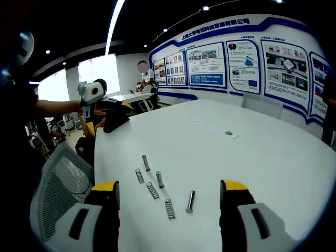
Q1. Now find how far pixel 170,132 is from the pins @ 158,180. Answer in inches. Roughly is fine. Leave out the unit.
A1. 13

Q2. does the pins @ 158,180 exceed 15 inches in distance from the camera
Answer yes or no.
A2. No.

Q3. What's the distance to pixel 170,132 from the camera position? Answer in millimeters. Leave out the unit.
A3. 558

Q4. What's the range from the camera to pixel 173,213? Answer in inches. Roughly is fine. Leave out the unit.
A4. 8

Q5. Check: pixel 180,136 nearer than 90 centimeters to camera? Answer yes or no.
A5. Yes.

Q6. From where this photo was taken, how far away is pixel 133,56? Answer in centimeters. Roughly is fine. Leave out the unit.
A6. 381

